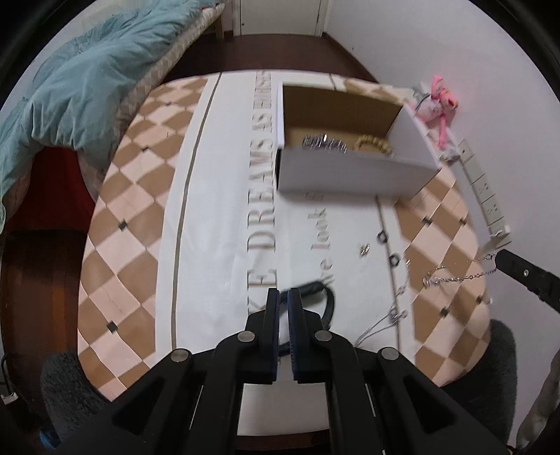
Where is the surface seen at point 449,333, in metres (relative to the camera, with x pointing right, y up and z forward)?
(0.209, -0.119, 0.186)

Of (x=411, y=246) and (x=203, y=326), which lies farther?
(x=411, y=246)

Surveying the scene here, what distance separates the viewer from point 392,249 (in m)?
0.22

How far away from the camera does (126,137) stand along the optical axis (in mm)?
261

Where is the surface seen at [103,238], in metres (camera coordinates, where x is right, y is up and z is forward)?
(-0.223, 0.000, 0.200)

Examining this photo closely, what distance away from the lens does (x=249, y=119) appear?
279 mm

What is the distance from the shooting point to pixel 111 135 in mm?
277

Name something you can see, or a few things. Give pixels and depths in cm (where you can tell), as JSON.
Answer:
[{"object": "cloth-covered table", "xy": [224, 196], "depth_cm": 23.0}, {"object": "teal duvet", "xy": [77, 81]}, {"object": "silver bracelet", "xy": [323, 143]}, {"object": "black bangle", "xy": [328, 301]}, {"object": "gold beaded bracelet", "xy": [374, 141]}, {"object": "thin silver chain necklace", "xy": [434, 281]}]

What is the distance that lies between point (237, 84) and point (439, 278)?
0.45m

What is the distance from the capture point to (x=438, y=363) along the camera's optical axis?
0.566 feet

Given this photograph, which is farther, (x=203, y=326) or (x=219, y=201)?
(x=219, y=201)

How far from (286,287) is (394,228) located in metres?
0.14

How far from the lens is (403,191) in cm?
23.2

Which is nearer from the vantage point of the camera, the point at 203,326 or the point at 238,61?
the point at 203,326

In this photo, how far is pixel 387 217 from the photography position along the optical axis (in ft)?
0.77

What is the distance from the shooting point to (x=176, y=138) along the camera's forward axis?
0.26 m

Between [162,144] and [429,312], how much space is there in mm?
414

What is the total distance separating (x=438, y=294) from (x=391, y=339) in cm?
8.7
